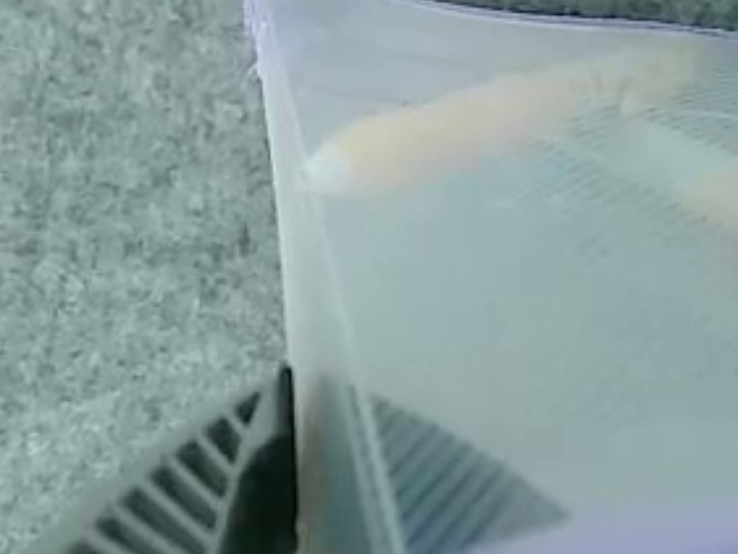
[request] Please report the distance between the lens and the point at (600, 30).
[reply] about 26.7 centimetres
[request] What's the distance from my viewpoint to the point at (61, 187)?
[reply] about 26.6 centimetres
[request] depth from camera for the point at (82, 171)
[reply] about 26.6 centimetres
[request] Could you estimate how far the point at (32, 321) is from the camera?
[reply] about 26.7 centimetres
